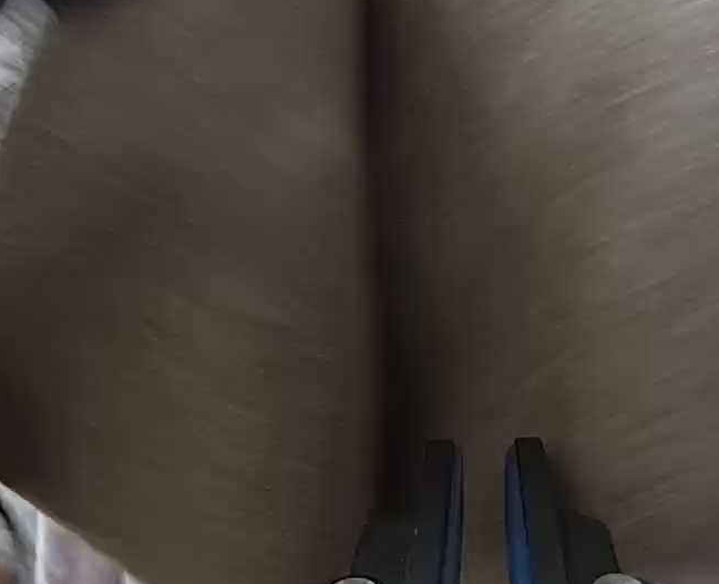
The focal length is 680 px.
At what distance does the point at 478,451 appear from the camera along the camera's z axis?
0.108m

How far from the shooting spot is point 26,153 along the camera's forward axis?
0.114m

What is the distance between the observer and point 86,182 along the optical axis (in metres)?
0.116

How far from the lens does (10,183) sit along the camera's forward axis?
0.114m

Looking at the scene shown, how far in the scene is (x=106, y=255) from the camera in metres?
0.118
